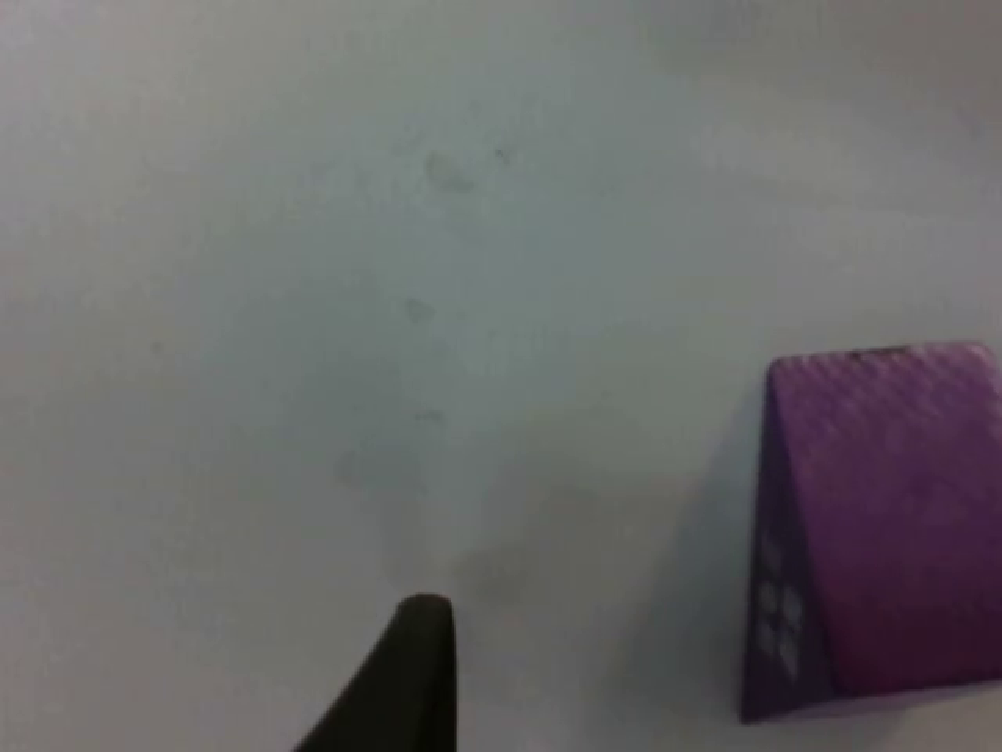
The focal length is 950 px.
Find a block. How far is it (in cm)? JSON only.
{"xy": [874, 602], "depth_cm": 10.9}
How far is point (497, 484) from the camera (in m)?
0.131
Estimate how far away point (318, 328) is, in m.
0.119
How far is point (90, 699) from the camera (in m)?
0.137
